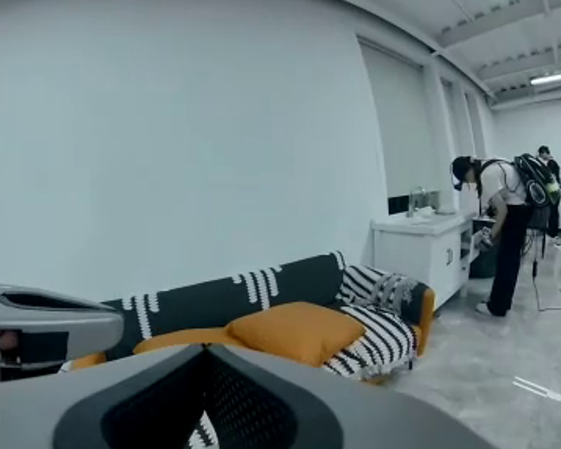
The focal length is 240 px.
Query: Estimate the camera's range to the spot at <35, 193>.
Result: Depth: 74.9 centimetres.
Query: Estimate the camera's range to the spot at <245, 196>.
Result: Depth: 134.4 centimetres.
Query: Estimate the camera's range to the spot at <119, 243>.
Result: Depth: 98.4 centimetres.
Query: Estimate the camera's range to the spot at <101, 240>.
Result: Depth: 93.3 centimetres.
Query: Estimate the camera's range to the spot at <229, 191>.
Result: Depth: 129.5 centimetres.
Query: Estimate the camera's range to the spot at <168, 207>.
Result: Depth: 111.8 centimetres.
